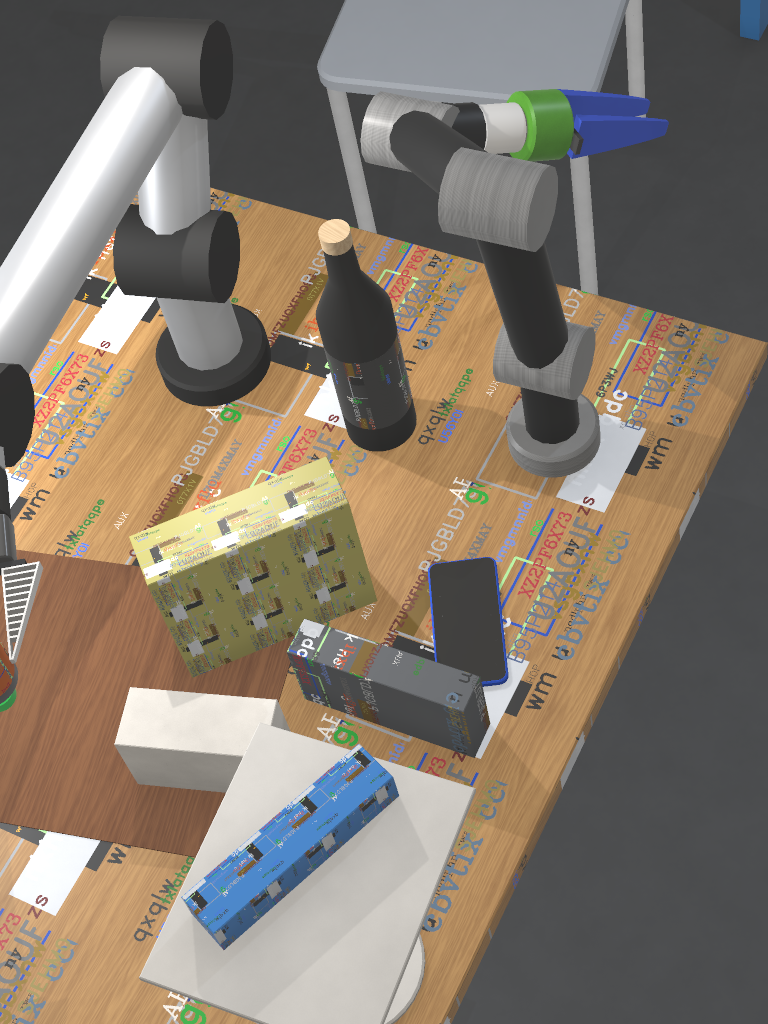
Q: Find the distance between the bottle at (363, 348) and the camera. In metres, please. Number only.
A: 1.76
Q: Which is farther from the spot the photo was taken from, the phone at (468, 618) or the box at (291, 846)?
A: phone
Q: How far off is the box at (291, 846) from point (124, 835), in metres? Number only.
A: 0.33
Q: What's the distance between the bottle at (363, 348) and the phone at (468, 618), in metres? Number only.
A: 0.28
